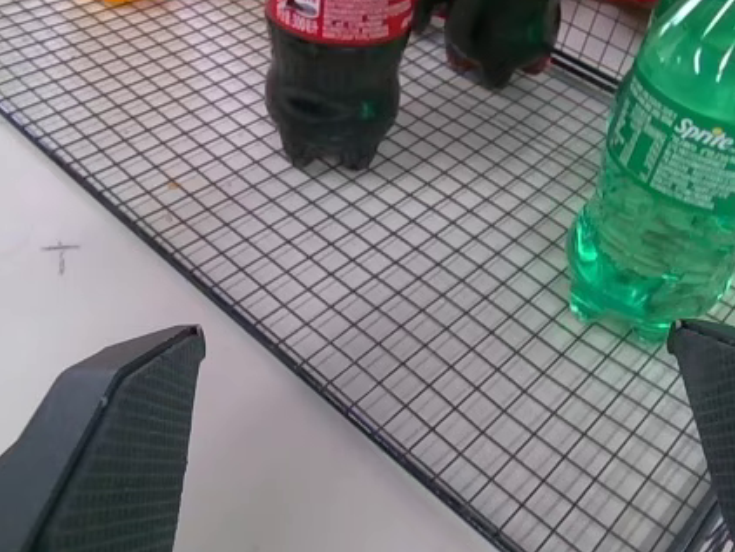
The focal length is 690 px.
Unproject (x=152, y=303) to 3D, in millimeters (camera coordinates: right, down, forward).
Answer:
(-82, 11, 263)

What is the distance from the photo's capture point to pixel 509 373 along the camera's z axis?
25.7cm

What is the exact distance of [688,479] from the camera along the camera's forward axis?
0.767 feet

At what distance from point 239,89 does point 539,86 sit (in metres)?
0.166

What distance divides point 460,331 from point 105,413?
20.8cm

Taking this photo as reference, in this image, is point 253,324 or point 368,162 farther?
point 368,162

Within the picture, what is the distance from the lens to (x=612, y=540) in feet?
0.710

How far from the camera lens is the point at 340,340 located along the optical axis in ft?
0.851

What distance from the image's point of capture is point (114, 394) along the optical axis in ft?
0.242

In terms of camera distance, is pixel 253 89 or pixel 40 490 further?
pixel 253 89

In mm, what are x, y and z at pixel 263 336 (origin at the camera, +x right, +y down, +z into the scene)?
(-38, 23, 256)

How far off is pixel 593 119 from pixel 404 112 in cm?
10.3

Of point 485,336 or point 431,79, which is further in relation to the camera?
point 431,79

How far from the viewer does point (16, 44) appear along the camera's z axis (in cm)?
37.3

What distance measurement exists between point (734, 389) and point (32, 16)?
0.422m

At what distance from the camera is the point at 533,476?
0.230 metres

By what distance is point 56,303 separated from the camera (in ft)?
0.847

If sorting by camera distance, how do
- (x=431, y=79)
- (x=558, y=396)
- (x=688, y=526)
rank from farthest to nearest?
(x=431, y=79) → (x=558, y=396) → (x=688, y=526)

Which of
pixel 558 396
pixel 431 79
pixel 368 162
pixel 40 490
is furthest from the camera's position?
pixel 431 79

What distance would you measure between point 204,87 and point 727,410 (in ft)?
1.074

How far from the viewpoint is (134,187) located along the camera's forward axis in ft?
1.003

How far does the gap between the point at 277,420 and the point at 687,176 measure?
0.154m

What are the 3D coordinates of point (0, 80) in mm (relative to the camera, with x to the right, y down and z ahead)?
(-184, -98, 349)
